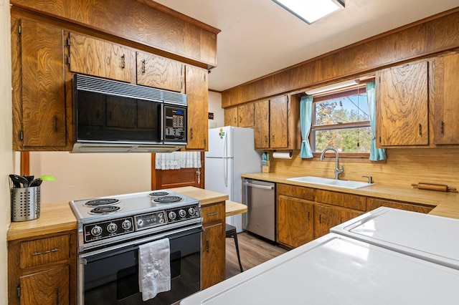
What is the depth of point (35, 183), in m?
1.499
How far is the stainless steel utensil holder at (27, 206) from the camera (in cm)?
143.4
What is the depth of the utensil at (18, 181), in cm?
143.1
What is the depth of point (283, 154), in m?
3.740
